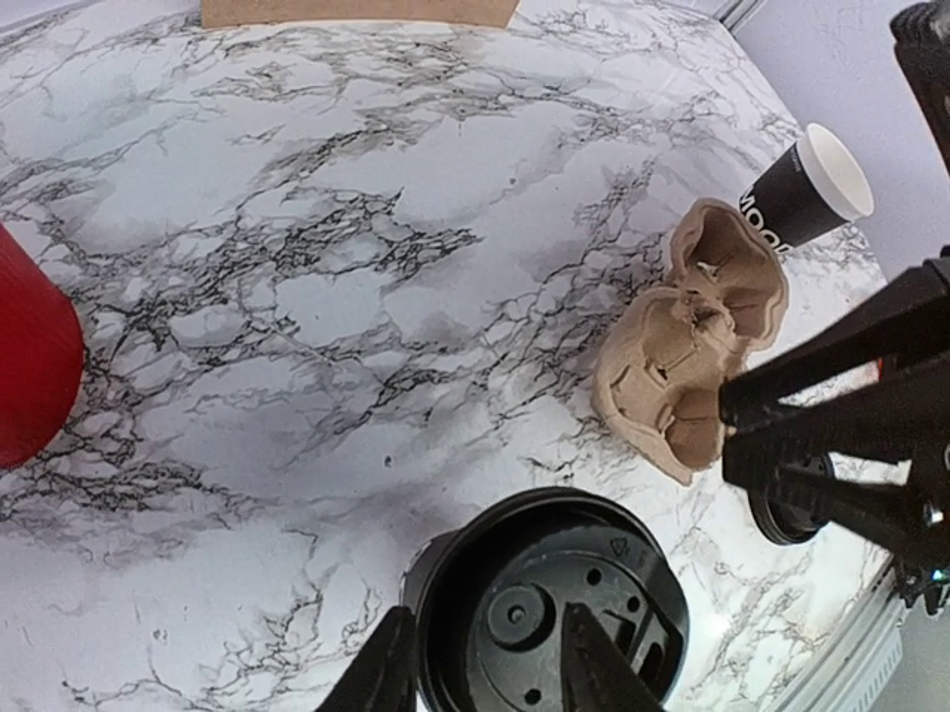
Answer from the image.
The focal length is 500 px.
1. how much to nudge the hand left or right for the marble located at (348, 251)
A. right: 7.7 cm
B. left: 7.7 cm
B.
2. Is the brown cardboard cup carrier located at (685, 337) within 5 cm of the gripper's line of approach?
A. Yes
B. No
B.
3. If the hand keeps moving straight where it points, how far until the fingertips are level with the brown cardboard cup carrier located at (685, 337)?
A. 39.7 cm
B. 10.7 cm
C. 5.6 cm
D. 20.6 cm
D.
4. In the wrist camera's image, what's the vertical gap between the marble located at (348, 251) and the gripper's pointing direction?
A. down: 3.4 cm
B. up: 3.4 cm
B.
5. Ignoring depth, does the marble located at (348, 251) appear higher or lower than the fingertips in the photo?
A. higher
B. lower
A.
